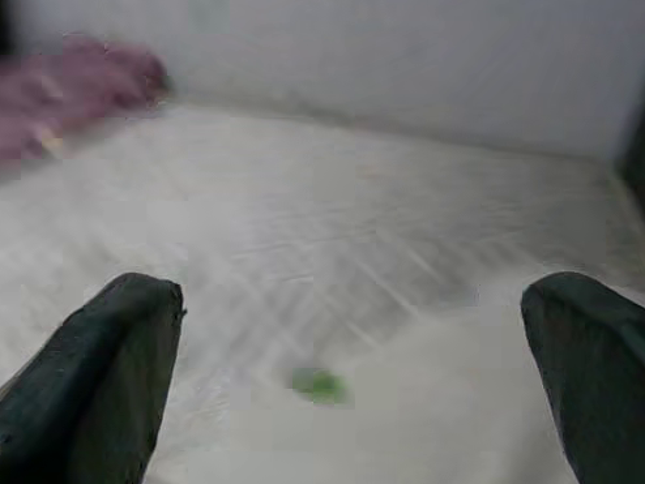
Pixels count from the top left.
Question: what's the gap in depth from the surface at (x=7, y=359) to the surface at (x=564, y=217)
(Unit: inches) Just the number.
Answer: 15.7

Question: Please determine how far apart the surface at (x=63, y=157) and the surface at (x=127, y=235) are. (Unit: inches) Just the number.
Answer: 15.7

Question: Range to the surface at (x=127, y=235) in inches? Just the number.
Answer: 34.5

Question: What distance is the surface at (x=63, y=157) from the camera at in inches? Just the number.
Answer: 45.2

